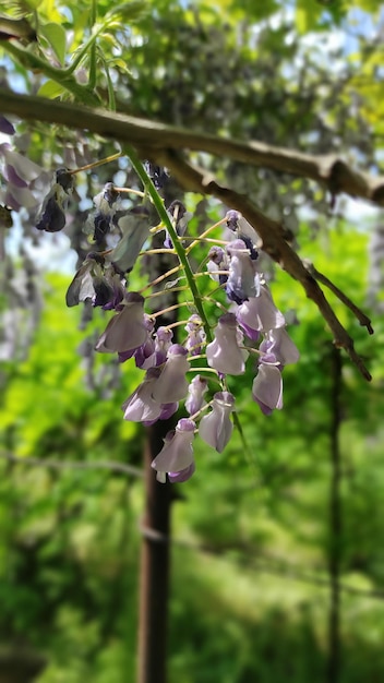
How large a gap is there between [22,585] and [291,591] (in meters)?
0.90

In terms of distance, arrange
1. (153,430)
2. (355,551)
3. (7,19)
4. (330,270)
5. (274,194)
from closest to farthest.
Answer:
1. (7,19)
2. (153,430)
3. (274,194)
4. (330,270)
5. (355,551)

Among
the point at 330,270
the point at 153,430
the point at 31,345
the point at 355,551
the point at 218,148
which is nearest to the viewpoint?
the point at 218,148

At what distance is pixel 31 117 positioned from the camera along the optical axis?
0.74 ft

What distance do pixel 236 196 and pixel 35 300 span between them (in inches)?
39.2

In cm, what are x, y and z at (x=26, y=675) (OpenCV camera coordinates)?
(-53, 108, 224)

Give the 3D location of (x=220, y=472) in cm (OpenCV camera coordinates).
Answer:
(7, 32, 168)

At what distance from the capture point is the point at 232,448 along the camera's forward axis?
0.93 m

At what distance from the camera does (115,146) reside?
1.85 feet

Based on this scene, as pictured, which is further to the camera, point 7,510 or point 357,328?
point 7,510

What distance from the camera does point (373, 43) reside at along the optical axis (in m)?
1.39

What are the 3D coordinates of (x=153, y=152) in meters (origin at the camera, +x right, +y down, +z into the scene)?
(-0.01, -0.06, 0.23)

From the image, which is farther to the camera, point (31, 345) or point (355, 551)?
point (355, 551)

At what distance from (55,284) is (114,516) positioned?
75 centimetres

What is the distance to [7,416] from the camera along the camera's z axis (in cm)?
166

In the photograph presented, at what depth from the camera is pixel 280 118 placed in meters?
1.23

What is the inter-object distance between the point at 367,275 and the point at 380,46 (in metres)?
0.47

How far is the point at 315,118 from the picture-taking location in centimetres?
126

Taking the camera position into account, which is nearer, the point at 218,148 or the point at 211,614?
the point at 218,148

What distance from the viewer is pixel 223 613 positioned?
1.95 meters

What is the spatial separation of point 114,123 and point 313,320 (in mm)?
737

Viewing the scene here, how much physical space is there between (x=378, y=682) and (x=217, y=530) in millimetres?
566

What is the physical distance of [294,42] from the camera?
126 cm
